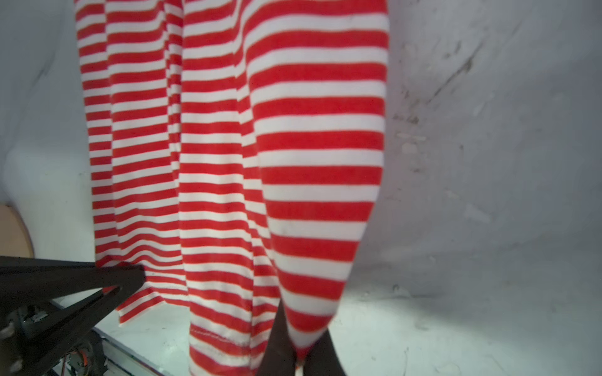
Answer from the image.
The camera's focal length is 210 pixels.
Prompt: From the camera, how far is the surface at (482, 244), in millimeters? Tell me briefly.
Response: Somewhere near 86 mm.

Prompt: The surface at (170, 201): less than 80 mm from camera?
Response: no

Prompt: Does the camera see the surface at (250, 235) from a shorter distance than the surface at (440, 74)?
Response: no

Prompt: Would the surface at (409, 262) be more than 140 mm from the camera in this shot?
Response: no

